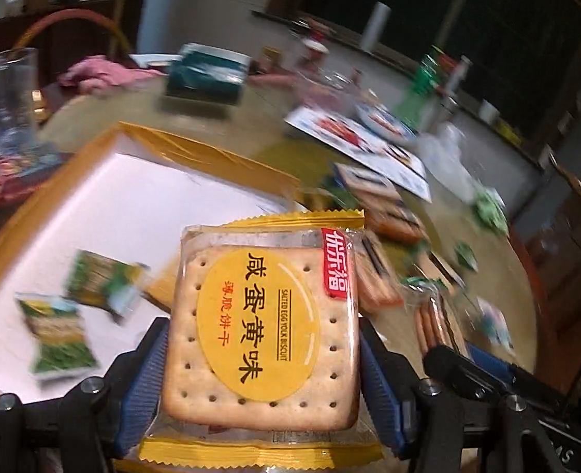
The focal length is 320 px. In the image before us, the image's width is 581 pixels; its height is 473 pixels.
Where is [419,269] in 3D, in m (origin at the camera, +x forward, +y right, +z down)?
(0.376, 0.163, 0.041)

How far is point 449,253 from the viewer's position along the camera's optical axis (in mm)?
516

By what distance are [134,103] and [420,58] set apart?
5.091ft

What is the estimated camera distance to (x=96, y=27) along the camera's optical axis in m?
1.062

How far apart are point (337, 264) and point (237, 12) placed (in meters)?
1.839

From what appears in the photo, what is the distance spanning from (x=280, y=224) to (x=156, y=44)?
2.055 metres

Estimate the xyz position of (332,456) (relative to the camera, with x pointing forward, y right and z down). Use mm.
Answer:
(84, 15, 70)

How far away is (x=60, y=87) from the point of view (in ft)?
1.584

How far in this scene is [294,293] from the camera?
0.107 m

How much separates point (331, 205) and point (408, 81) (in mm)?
1483

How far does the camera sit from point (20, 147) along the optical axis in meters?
0.316

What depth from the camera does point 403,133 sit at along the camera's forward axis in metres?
0.797

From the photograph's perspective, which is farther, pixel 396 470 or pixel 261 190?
pixel 261 190

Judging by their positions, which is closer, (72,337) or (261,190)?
(72,337)

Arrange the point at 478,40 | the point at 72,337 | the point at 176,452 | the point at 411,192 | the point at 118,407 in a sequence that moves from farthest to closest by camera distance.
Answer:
the point at 478,40 → the point at 411,192 → the point at 72,337 → the point at 176,452 → the point at 118,407

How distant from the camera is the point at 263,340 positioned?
0.100 meters

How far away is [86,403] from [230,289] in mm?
61

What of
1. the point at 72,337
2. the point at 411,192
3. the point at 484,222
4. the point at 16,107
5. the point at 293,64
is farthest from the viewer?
the point at 293,64

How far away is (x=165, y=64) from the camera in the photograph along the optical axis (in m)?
0.637

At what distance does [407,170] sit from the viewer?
637mm

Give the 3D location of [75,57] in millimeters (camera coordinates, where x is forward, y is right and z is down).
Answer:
(1053, -968, -843)

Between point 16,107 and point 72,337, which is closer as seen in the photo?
point 72,337

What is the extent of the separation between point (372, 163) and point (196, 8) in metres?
1.603
